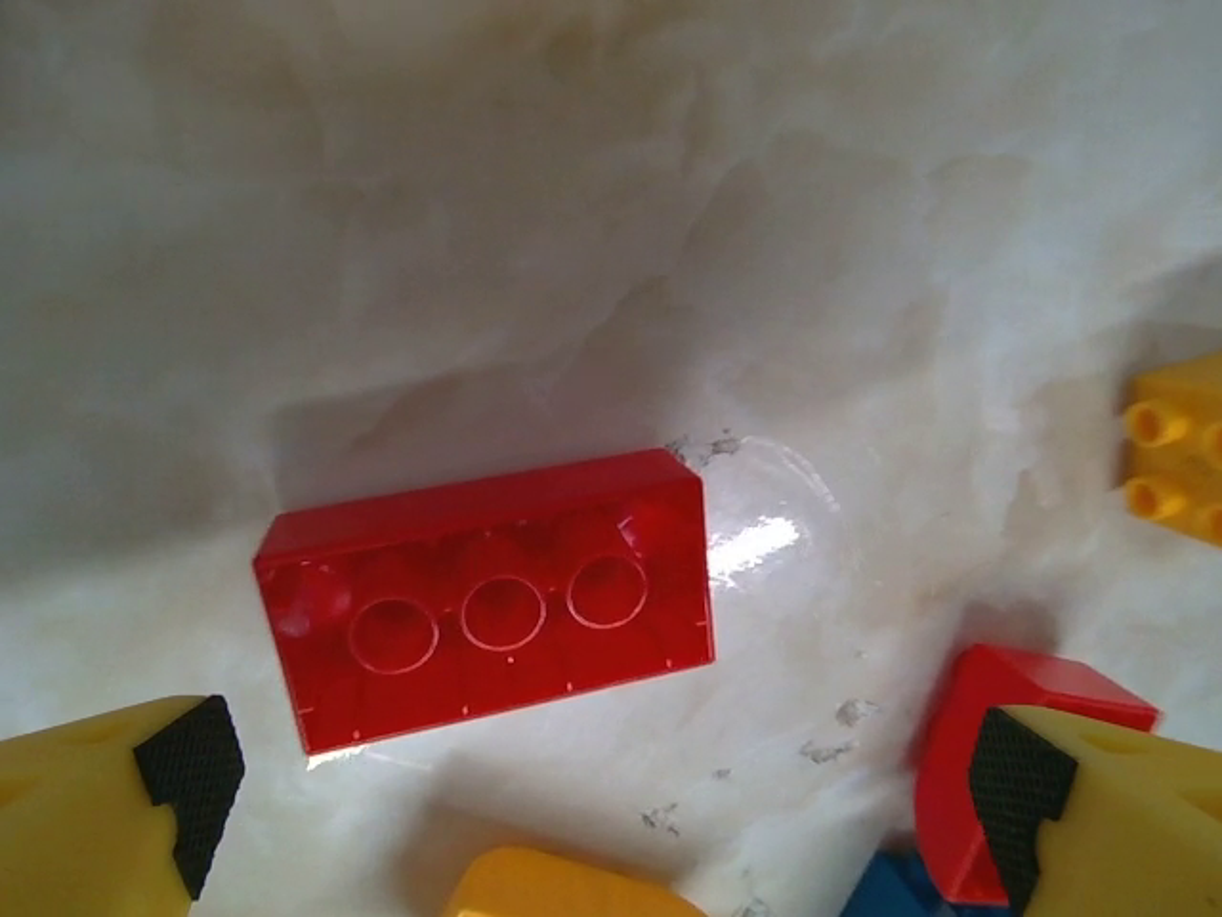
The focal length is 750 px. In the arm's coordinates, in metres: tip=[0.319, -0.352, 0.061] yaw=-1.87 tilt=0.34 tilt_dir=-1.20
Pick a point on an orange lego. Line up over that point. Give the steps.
Orange lego: pixel (1173, 419)
Going straight down, the gripper lands at: (565, 653)
Error right in the picture ≈ 0.120 m
Error up in the picture ≈ 0.030 m
Picture right, in the arm's axes = (cos(yaw), sin(yaw)) = (cos(-1.87), sin(-1.87)) = (-0.295, -0.956)
Picture up, in the arm's axes = (-sin(yaw), cos(yaw)) = (0.956, -0.295)
Move = error right × picture right + error up × picture up = 0.120 × (-0.295, -0.956) + 0.030 × (0.956, -0.295) = (-0.007, -0.124) m
New position = tip + move = (0.319, -0.352) + (-0.007, -0.124) = (0.312, -0.476) m
Length of the move = √((-0.007)² + (-0.124)²) = 0.124 m
Lined up before moving (within 0.02 m)? 0.124 ≥ 0.02, so no
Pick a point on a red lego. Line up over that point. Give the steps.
Red lego: pixel (451, 602)
Going straight down, the gripper lands at: (565, 653)
Error right in the picture ≈ -0.017 m
Error up in the picture ≈ 0.010 m
Picture right, in the arm's axes = (cos(yaw), sin(yaw)) = (cos(-1.87), sin(-1.87)) = (-0.295, -0.956)
Picture up, in the arm's axes = (-sin(yaw), cos(yaw)) = (0.956, -0.295)
Move = error right × picture right + error up × picture up = -0.017 × (-0.295, -0.956) + 0.010 × (0.956, -0.295) = (0.015, 0.013) m
New position = tip + move = (0.319, -0.352) + (0.015, 0.013) = (0.334, -0.339) m
Length of the move = √(0.015² + 0.013²) = 0.01985 m
Lined up before moving (within 0.02 m)? 0.01985 < 0.02, so yes
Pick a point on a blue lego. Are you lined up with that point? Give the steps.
Blue lego: pixel (892, 887)
Going straight down, the gripper lands at: (565, 653)
Error right in the picture ≈ 0.075 m
Error up in the picture ≈ -0.074 m
Picture right, in the arm's axes = (cos(yaw), sin(yaw)) = (cos(-1.87), sin(-1.87)) = (-0.295, -0.956)
Picture up, in the arm's axes = (-sin(yaw), cos(yaw)) = (0.956, -0.295)
Move = error right × picture right + error up × picture up = 0.075 × (-0.295, -0.956) + (-0.074) × (0.956, -0.295) = (-0.093, -0.050) m
New position = tip + move = (0.319, -0.352) + (-0.093, -0.050) = (0.226, -0.402) m
Length of the move = √((-0.093)² + (-0.050)²) = 0.106 m
Lined up (within 0.02 m)? 0.106 ≥ 0.02, so no
